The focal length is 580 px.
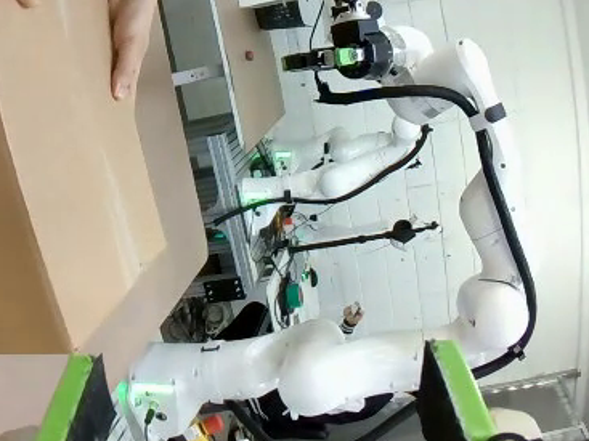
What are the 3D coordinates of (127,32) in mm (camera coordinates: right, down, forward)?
(-174, -199, 572)

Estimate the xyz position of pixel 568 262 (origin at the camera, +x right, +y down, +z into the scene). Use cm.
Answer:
(170.3, 26.4, 332.8)

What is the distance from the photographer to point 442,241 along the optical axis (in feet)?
11.270

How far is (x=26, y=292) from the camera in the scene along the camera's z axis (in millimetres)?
425

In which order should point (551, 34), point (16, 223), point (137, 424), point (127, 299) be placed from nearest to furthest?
point (16, 223) → point (127, 299) → point (137, 424) → point (551, 34)

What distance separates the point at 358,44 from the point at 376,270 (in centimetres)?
282.6

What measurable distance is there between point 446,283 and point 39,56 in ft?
11.018

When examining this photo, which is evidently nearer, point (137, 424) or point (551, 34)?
point (137, 424)

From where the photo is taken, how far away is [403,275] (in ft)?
11.621

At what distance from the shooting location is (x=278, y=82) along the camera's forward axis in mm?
2895

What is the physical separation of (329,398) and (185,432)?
400 mm

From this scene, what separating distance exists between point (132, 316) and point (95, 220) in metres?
0.326

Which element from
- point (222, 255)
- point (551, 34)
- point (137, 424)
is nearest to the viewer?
point (137, 424)

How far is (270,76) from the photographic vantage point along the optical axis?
9.003 ft

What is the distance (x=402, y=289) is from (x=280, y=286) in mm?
1495

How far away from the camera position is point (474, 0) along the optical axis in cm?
300.9

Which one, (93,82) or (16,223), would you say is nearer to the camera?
(16,223)

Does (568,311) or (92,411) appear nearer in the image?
(92,411)

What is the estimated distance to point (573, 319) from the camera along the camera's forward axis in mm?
3420

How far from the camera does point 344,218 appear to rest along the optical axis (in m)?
3.440

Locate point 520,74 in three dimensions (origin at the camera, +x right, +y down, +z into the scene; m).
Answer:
(1.304, -0.815, 3.079)

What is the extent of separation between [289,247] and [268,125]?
543mm

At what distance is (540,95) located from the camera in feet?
10.150
